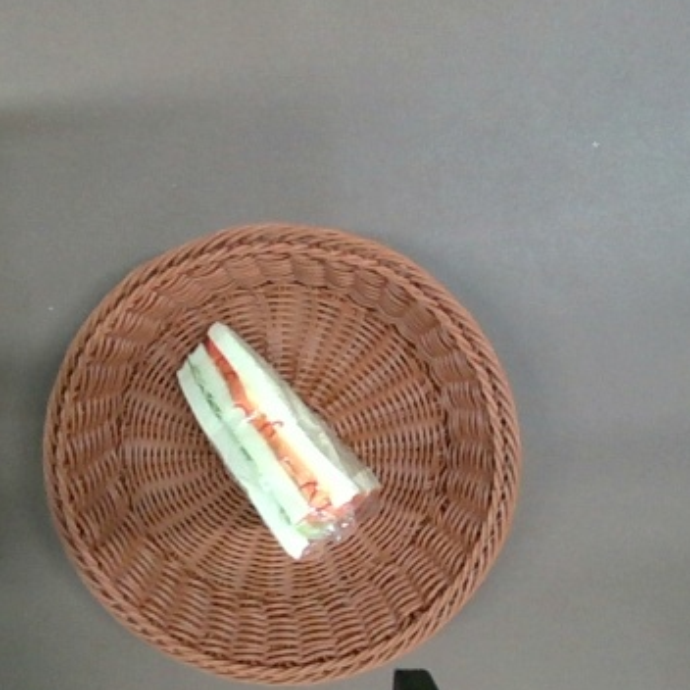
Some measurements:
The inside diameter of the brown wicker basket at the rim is 273 millimetres.
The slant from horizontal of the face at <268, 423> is 39°.
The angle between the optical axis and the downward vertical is 7°.
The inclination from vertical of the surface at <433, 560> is 34°.
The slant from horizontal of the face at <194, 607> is 54°.
